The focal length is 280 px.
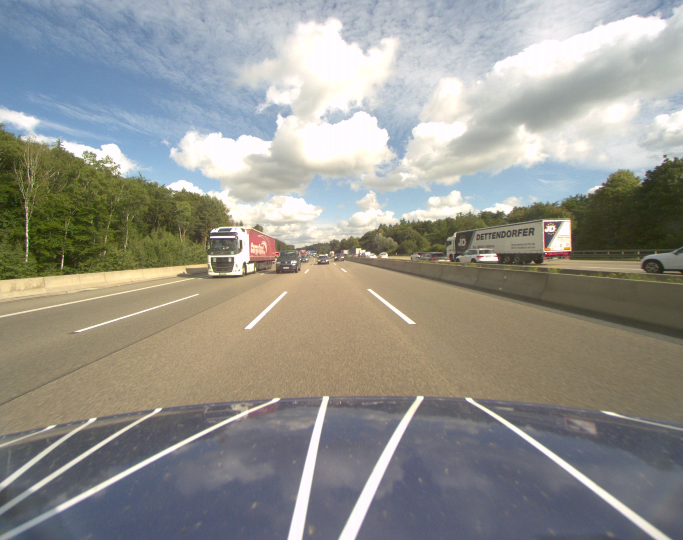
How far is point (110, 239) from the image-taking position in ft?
123

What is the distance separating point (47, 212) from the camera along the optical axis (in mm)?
30482

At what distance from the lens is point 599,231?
3807cm

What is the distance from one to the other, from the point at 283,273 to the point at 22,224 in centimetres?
3051

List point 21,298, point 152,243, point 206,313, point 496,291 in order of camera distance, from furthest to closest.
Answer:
1. point 152,243
2. point 21,298
3. point 496,291
4. point 206,313

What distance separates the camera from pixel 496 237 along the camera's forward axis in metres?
30.4

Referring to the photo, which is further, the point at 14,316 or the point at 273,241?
the point at 273,241

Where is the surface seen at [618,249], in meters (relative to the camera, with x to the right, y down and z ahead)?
(31.94, -2.47, 34.15)

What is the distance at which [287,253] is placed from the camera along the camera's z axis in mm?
24626

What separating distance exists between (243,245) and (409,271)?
40.8ft

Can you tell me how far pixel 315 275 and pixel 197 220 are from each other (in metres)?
68.6

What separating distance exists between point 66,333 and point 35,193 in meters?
35.2

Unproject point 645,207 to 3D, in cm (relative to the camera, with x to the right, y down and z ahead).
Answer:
(3393, -711, 3302)

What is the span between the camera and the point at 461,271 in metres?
13.2

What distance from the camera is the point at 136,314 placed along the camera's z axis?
831 cm

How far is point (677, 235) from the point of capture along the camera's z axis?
28.7 meters

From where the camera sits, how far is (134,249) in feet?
141

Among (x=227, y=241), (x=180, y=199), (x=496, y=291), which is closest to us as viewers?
(x=496, y=291)

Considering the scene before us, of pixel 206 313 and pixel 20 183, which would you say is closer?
pixel 206 313

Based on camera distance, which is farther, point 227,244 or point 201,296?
point 227,244

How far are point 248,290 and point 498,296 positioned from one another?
10508 mm

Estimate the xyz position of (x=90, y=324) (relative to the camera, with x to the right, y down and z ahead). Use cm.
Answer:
(-677, 145, 720)

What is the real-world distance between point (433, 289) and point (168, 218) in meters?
75.1
